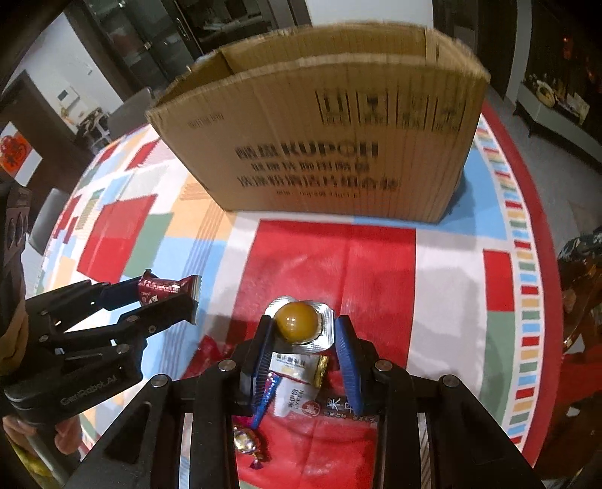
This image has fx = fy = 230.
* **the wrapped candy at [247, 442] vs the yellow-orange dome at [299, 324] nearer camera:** the yellow-orange dome
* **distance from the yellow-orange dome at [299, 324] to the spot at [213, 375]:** 5.6 centimetres
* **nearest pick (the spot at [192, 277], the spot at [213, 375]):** the spot at [213, 375]
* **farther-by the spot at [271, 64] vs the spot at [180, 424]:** 13.4 centimetres
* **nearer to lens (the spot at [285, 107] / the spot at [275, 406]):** the spot at [285, 107]
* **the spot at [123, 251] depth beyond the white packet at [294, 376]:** 13.1 centimetres
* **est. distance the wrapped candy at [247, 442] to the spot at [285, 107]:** 24.3 centimetres
